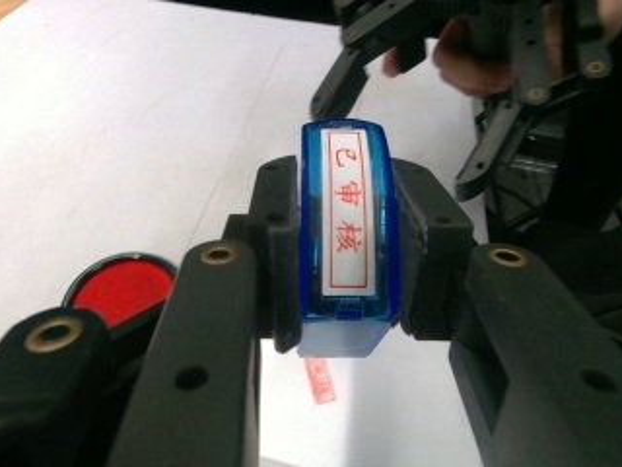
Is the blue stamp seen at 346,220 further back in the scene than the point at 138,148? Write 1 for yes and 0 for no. 0
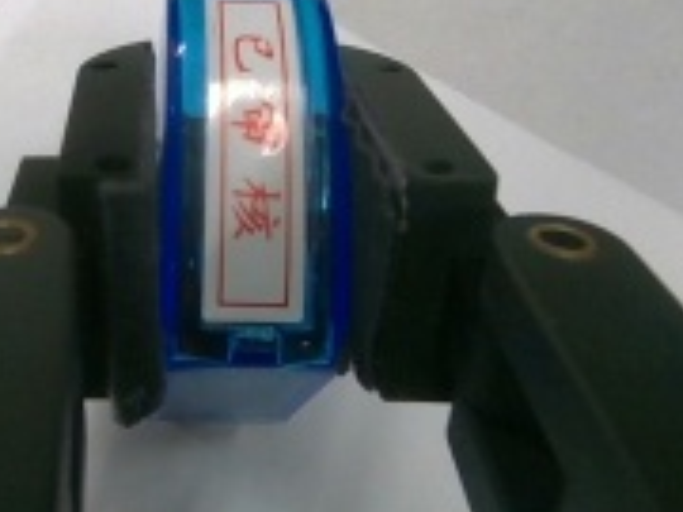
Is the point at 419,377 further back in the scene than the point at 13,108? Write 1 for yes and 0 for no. 0
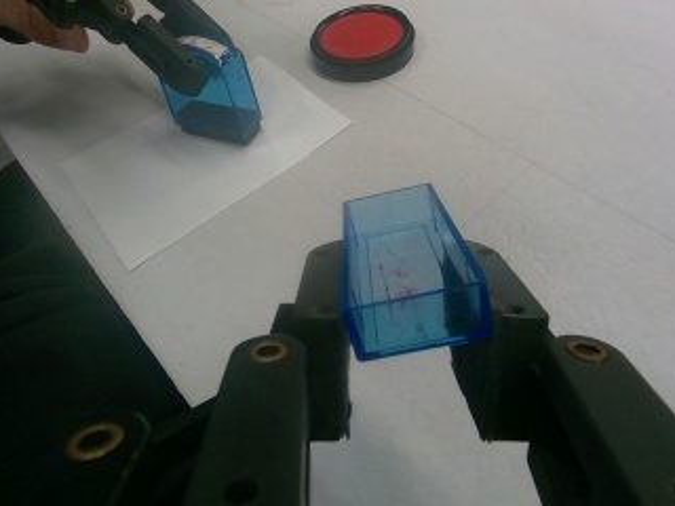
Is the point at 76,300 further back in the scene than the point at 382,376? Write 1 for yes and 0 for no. 1
